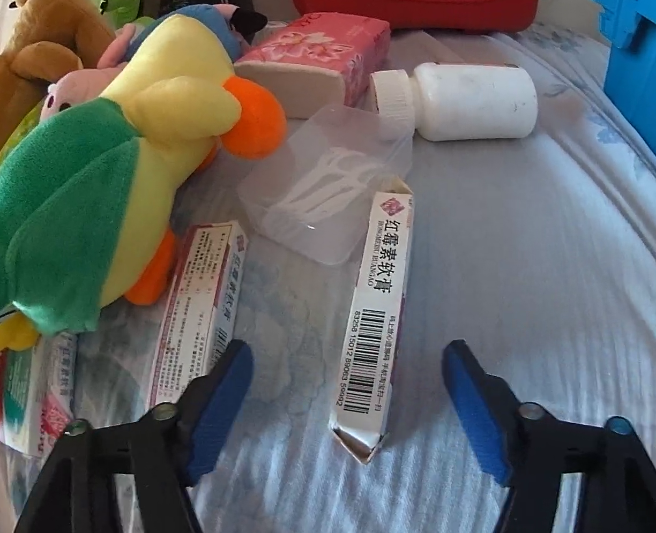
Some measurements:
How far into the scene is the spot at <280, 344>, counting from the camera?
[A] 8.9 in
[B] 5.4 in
[B] 5.4 in

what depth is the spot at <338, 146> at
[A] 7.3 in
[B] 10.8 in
[A] 7.3 in

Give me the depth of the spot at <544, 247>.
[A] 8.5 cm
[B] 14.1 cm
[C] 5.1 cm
[B] 14.1 cm

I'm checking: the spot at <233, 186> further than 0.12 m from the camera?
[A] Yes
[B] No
[A] Yes

